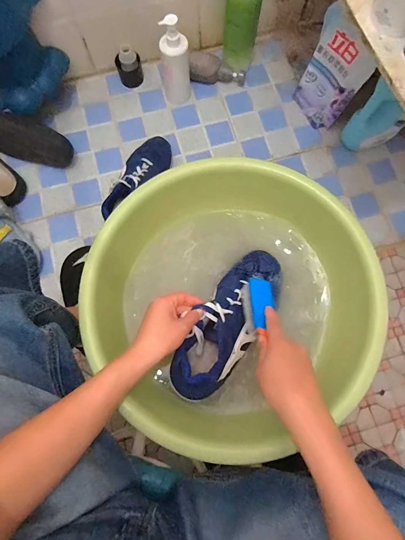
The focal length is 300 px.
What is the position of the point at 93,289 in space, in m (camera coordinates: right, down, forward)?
(-0.152, 0.028, 0.425)

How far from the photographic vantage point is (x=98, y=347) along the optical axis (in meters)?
0.411

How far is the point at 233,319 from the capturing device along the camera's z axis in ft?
1.528

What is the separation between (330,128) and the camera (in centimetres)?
81.3

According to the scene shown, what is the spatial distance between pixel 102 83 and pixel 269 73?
470 mm

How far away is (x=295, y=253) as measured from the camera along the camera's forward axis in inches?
20.74

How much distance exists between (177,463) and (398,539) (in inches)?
19.47

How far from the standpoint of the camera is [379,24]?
483 millimetres

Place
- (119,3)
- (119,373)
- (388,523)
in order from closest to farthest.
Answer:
(388,523) → (119,373) → (119,3)

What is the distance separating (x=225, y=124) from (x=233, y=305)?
22.78 inches

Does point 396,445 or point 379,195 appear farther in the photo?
point 379,195

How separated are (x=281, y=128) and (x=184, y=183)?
498mm

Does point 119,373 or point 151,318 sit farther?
point 151,318

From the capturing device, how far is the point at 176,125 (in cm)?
81.4

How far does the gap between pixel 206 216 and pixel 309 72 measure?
52.6cm

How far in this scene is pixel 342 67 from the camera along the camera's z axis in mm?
697

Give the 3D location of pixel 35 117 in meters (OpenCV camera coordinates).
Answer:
(-0.426, -0.389, 0.780)

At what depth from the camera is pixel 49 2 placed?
2.222ft

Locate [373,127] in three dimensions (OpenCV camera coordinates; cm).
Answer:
(40.3, -33.5, 71.7)

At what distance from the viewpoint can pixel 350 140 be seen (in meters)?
0.770

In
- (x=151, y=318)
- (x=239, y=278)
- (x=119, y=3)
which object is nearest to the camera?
(x=151, y=318)

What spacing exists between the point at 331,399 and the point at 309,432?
0.116 meters

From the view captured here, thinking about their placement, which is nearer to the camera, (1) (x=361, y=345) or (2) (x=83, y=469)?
(2) (x=83, y=469)
